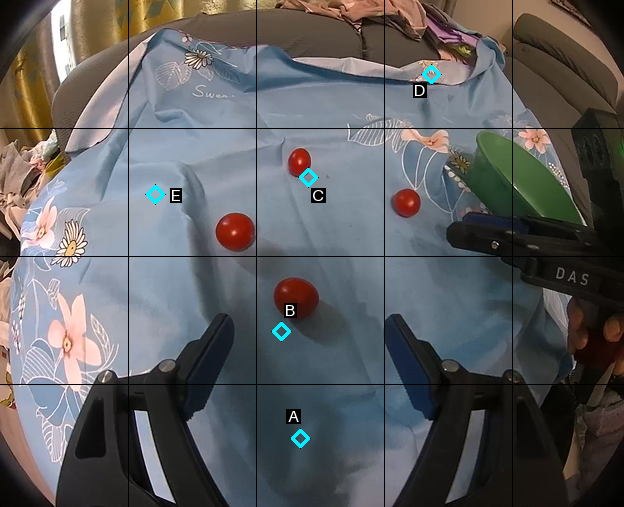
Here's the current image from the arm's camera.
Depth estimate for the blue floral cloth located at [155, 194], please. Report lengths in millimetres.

189mm.

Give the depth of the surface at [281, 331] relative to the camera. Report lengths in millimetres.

160mm.

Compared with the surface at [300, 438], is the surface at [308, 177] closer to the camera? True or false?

False.

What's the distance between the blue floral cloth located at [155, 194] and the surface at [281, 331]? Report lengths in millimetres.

173mm.

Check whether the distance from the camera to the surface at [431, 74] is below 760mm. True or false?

True.

